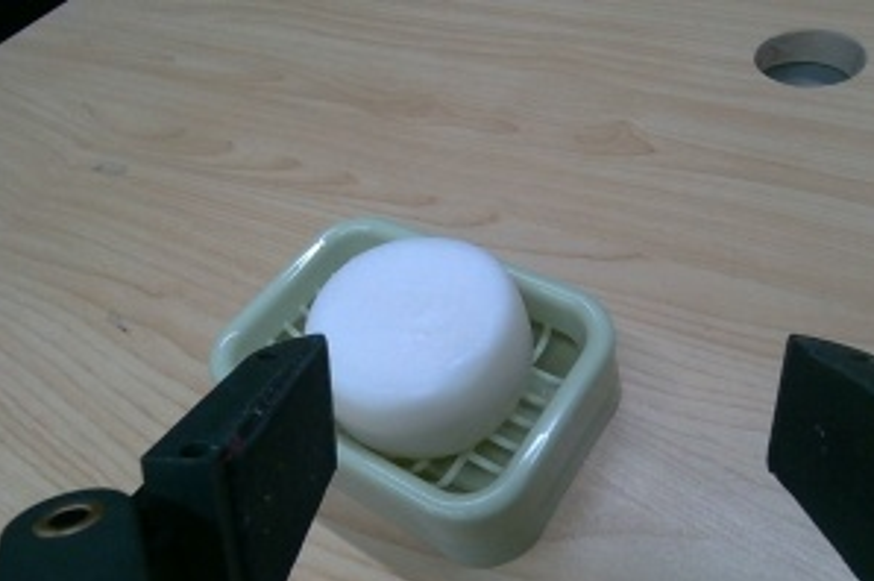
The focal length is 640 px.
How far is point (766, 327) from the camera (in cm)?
22.3
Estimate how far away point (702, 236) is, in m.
0.252
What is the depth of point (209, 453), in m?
0.066
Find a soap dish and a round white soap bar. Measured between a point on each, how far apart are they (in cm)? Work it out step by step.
Soap dish: pixel (473, 500), depth ≈ 16.7 cm
Round white soap bar: pixel (417, 309), depth ≈ 18.0 cm
Difference in the image plane ≈ 5.3 cm
Depth difference = 18.0 − 16.7 = 1.3 cm
Straight-line distance = √(difference in the image plane² + depth difference²) = √(5.3² + 1.3²) = 5.5 cm
